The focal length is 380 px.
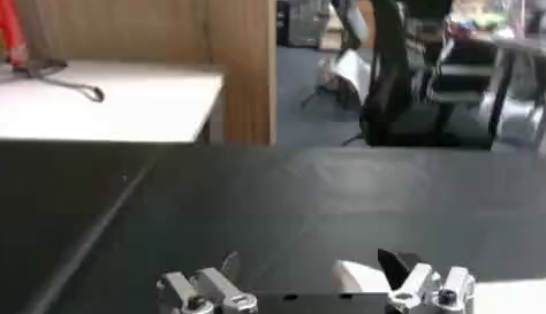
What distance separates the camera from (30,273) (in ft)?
1.07

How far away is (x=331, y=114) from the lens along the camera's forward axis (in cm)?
328.1

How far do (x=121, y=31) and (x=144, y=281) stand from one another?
1.09 m

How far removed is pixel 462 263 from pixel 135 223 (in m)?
0.32

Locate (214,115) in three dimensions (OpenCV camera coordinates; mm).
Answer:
(-170, -122, 1140)

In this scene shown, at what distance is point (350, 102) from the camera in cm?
350.9

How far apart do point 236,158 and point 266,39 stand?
506 mm

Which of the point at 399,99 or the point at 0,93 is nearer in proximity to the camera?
the point at 0,93

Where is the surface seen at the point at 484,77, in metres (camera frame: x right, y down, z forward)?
(1.992, -0.748, 3.481)

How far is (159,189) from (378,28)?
1.40 metres

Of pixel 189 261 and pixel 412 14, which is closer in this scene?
pixel 189 261

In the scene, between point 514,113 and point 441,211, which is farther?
point 514,113

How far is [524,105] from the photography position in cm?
274.7

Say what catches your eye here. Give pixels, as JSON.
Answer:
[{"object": "shirt", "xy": [358, 278]}]

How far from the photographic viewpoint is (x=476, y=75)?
3.51 meters

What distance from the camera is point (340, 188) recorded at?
0.46 metres

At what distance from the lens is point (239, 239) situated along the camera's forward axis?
14.58 inches

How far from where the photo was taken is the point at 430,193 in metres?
0.45
